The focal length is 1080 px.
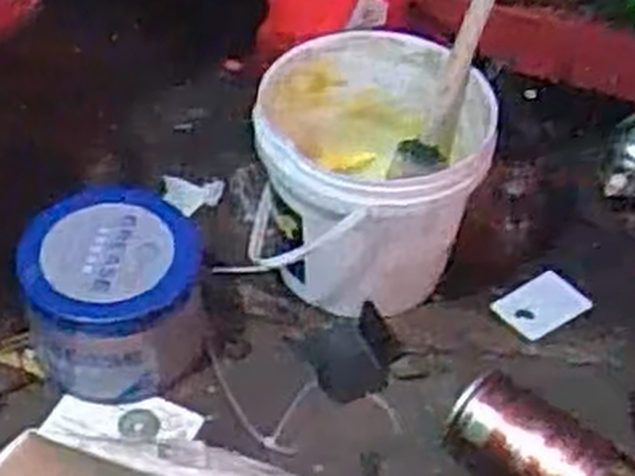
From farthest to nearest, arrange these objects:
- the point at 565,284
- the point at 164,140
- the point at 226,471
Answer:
the point at 164,140 > the point at 565,284 > the point at 226,471

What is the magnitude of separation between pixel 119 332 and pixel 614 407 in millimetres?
342

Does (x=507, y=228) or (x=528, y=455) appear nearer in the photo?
(x=528, y=455)

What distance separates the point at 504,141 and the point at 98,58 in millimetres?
452

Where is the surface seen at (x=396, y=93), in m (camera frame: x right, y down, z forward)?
(0.060, -0.109, 0.825)

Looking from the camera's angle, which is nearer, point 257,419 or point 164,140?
point 257,419

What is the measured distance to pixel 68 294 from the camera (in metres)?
0.699

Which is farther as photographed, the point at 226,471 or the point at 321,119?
the point at 321,119

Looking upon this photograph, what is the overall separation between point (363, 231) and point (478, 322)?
0.135 meters

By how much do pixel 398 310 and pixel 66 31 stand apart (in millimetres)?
473

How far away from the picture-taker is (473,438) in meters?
0.693

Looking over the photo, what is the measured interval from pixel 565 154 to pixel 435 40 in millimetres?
131

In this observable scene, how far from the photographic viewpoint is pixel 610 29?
0.874 meters

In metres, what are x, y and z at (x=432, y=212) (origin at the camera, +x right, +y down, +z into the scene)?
(0.076, -0.017, 0.725)

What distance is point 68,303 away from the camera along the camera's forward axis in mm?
696

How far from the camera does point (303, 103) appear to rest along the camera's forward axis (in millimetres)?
816

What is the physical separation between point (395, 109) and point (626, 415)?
279 millimetres

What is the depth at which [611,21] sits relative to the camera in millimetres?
872

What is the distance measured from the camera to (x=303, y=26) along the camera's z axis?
0.809 m

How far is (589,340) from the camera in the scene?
791 millimetres

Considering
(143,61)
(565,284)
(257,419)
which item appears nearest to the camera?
(257,419)

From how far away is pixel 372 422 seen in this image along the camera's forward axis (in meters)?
0.762

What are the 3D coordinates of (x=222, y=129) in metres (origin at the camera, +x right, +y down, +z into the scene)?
(-0.082, -0.093, 0.926)
